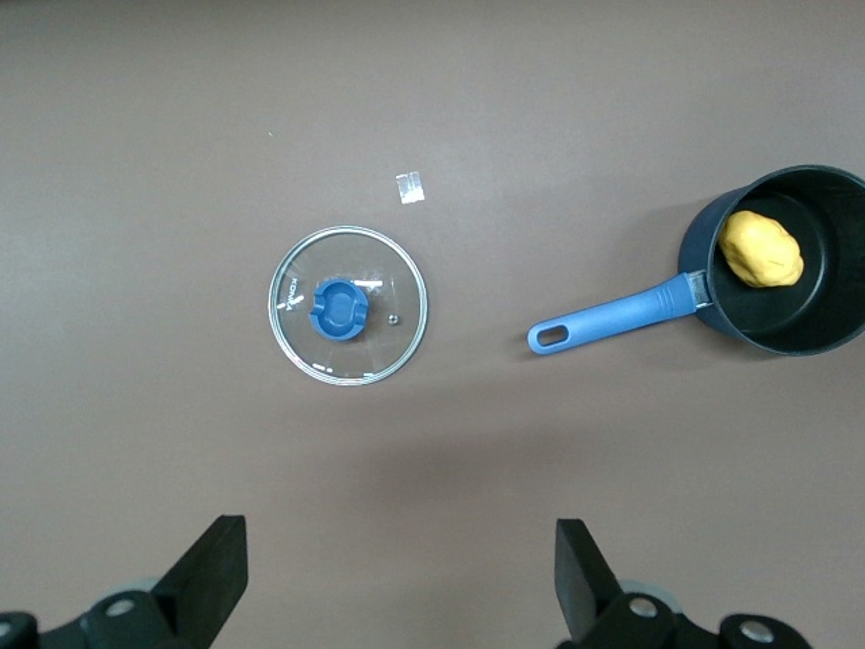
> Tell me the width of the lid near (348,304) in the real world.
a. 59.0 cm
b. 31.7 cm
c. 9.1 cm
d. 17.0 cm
d
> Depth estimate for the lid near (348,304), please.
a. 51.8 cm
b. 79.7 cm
a
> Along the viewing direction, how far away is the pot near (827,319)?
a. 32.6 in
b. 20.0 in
b
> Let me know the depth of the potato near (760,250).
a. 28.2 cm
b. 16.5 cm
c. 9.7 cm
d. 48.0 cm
d
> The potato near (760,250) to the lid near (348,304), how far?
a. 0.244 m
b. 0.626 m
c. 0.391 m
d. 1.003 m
c
